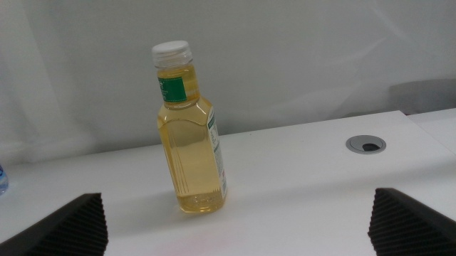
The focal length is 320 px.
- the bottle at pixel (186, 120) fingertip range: 0.221 metres
